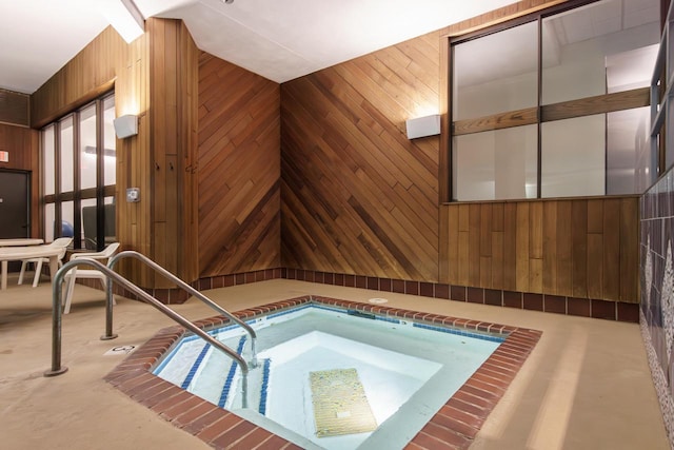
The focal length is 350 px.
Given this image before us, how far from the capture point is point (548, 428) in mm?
1418

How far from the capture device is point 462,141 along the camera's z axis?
15.0 feet

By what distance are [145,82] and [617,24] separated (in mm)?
5064

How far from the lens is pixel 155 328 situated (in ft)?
8.94

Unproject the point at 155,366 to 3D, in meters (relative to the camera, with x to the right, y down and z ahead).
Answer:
(-1.07, 0.83, 2.07)

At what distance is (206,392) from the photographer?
2.05 m

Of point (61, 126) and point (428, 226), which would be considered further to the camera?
point (61, 126)

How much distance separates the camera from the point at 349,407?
195 centimetres

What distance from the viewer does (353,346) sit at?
2803mm

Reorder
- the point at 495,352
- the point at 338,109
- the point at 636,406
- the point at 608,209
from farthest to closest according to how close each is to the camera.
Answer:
the point at 338,109 > the point at 608,209 > the point at 495,352 > the point at 636,406

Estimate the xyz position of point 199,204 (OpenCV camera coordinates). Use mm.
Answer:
(-1698, -247, 4363)

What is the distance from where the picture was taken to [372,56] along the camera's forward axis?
4.40 meters

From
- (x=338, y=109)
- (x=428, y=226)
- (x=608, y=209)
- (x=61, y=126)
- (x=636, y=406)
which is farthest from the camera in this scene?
(x=61, y=126)

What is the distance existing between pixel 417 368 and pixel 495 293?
160 cm

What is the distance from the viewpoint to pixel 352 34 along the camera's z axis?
3992 millimetres

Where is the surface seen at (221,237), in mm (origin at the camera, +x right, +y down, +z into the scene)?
(-1505, 165, 4609)

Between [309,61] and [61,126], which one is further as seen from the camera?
[61,126]

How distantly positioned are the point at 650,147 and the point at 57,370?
4182mm

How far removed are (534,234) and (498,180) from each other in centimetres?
298

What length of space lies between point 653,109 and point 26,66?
752 centimetres

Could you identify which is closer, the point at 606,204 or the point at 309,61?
the point at 606,204

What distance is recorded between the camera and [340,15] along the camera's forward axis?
143 inches

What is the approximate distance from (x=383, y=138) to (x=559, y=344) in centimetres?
282
